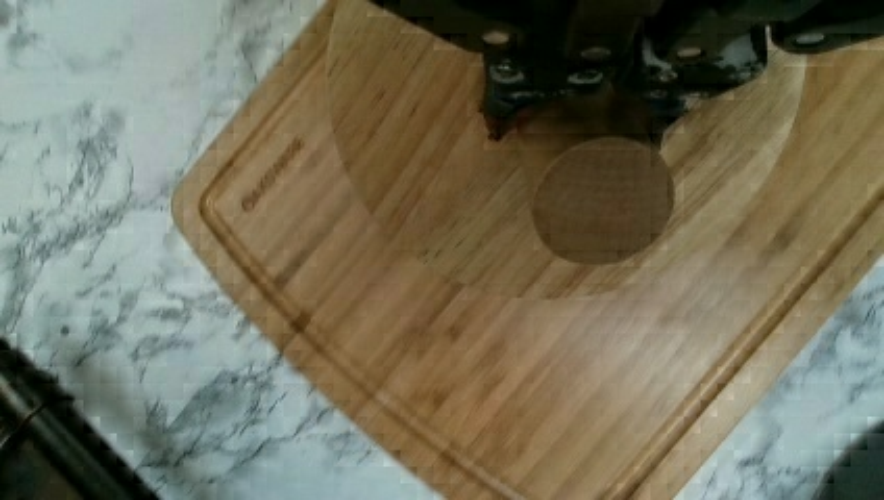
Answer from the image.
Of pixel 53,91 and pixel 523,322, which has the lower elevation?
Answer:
pixel 53,91
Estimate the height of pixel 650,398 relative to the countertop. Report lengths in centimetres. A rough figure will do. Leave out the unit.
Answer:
2
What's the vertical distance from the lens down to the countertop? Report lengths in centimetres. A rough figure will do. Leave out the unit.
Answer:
34
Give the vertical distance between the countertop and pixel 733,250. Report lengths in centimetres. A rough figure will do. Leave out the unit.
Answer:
2
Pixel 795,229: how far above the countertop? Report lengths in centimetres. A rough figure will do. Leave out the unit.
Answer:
2
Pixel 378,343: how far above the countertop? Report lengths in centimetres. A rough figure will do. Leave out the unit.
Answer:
2
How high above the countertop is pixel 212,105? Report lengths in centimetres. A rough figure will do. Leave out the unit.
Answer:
0
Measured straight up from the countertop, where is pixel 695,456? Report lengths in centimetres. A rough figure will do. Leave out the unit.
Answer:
2
